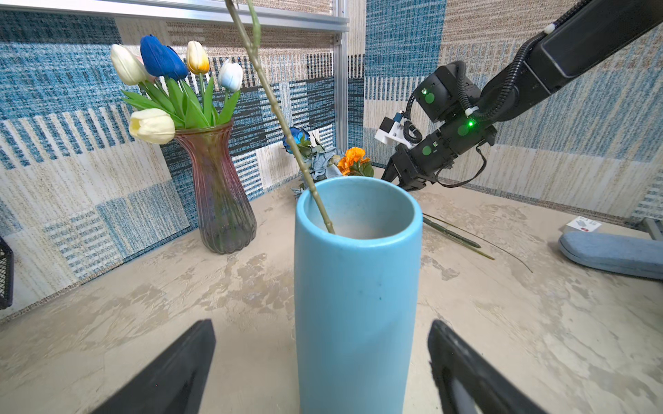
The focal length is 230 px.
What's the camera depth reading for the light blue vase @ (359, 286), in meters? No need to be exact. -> 0.11
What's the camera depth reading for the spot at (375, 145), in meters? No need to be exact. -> 0.80
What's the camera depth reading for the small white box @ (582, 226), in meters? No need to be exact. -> 0.42
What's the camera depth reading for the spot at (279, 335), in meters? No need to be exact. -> 0.30
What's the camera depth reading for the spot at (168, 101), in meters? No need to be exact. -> 0.32
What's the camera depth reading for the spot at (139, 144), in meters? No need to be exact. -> 0.44
